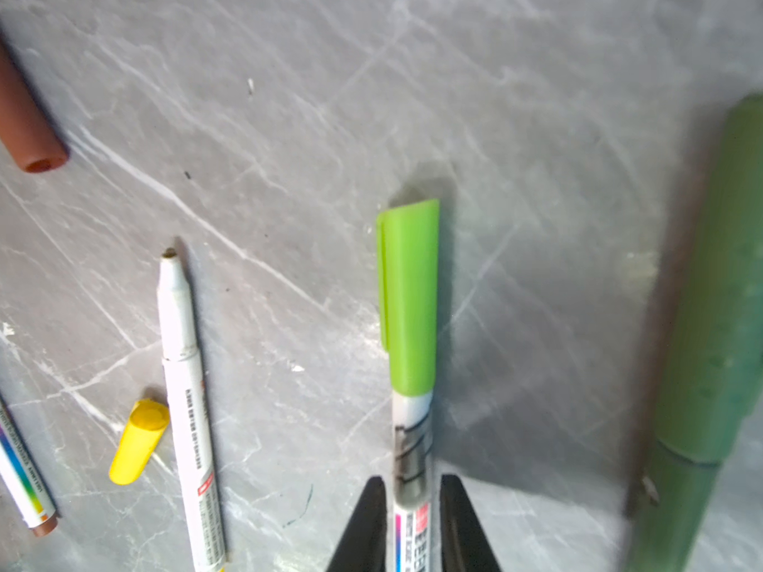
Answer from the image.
Q1. In the camera's view, should the gripper head right or left to get from the capped green pen at pixel <741, 334> to the loose yellow cap at pixel <138, 442>?
A1. Left.

Q2. Pulling a blind down over this picture from the top, which disappears first: the capped green pen at pixel <741, 334> or the lime pen at pixel <411, 420>?
A2. The capped green pen.

Q3. If the gripper slid straight sideways into the capped green pen at pixel <741, 334>, which side of the capped green pen at pixel <741, 334>, as the camera sees it, would not take the hit, left or right?
A3. Right.

Q4. With a dark bar growing down from the image's top, would the lime pen at pixel <411, 420> stay uncovered longer than the capped green pen at pixel <741, 334>?
A4. Yes.

Q5. When passing the yellow pen at pixel <189, 409> over to the lime pen at pixel <411, 420>, does the object travel rightward in the photo?
A5. Yes.

Q6. If this image were displayed mirrored, would the loose yellow cap at pixel <138, 442> show up on the right or left half?
A6. Right.

